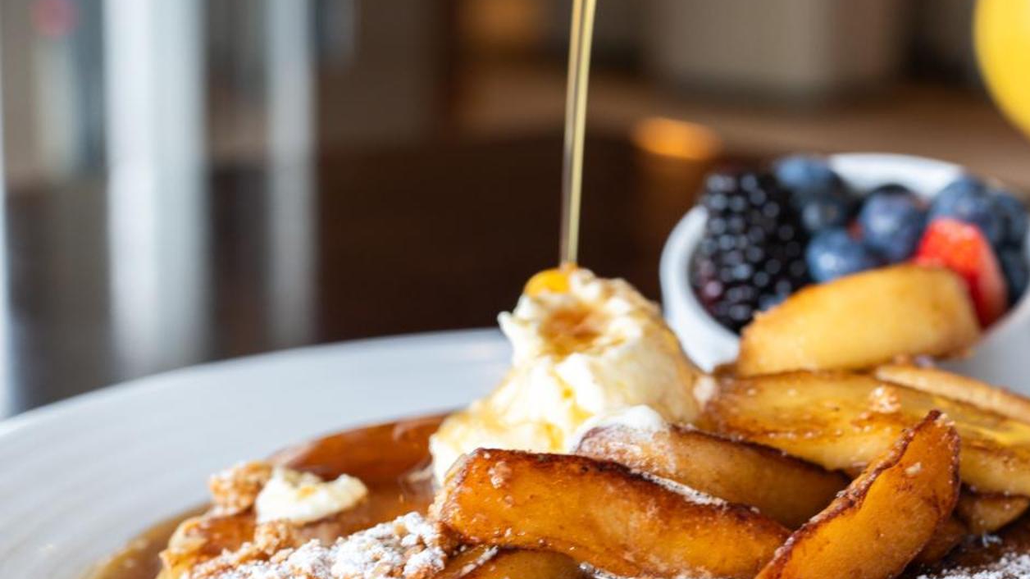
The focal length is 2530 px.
<question>Looking at this picture, how long is the blackberry? Spell it out.</question>
<answer>three centimetres</answer>
<question>Is the blackberry's width bigger than 4 centimetres?</question>
<answer>no</answer>
<question>Identify whichever of the blackberry and the caramelized apple slice at (877, 421) lies farther from the camera.</question>
<answer>the blackberry</answer>
